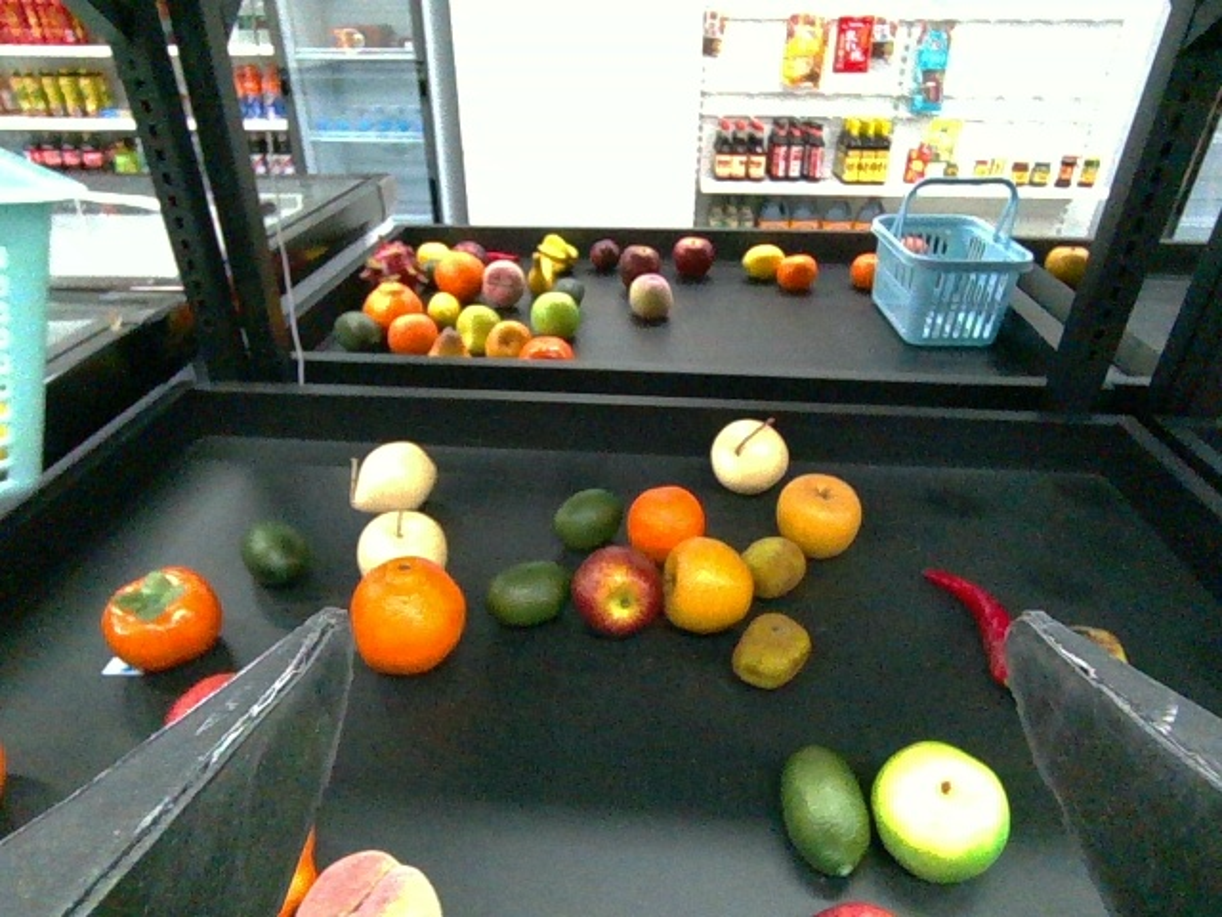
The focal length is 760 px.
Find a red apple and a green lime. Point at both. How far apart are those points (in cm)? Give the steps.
Red apple: at (617, 581), depth ≈ 68.7 cm
Green lime: at (527, 593), depth ≈ 69.5 cm
Offset across the image ≈ 8.3 cm
Depth offset = 69.5 - 68.7 = 0.8 cm
Total distance = sqrt(offset across the image^2 + depth offset^2) = sqrt(8.3^2 + 0.8^2) = 8.3 cm
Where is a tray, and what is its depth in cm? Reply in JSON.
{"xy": [566, 772], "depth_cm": 57.9}
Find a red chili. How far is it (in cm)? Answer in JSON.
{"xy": [990, 616], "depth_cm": 70.0}
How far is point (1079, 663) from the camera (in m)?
0.087
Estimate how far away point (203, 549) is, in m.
0.812
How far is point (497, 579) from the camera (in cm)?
70.8
